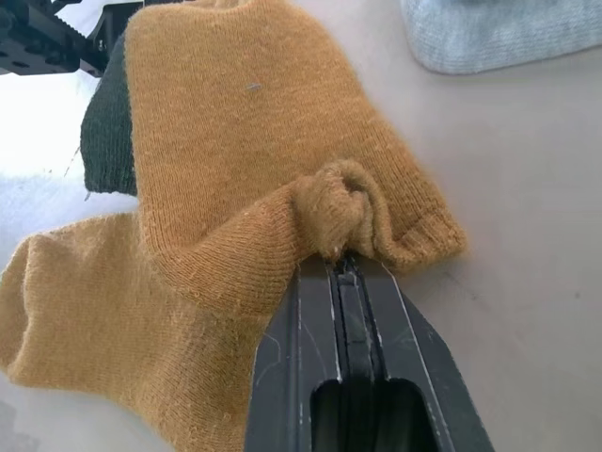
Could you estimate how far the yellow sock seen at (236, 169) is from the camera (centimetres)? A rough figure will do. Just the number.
11
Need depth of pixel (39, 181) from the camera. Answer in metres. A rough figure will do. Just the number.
0.23
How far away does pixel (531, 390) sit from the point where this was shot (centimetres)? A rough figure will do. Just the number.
9
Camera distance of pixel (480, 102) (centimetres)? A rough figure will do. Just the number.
11
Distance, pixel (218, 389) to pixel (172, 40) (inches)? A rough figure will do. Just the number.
4
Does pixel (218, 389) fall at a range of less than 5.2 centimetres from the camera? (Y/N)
N
